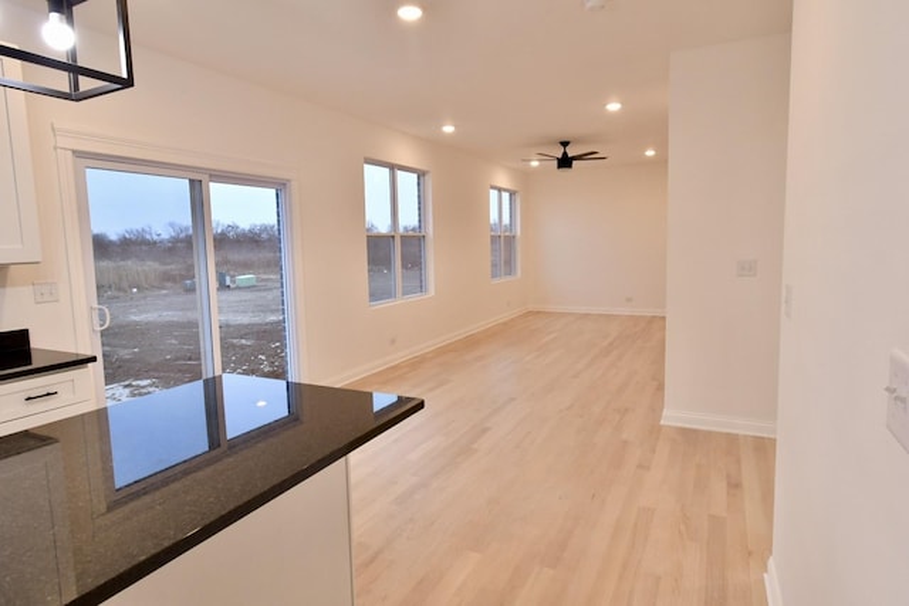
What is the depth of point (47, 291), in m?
2.79
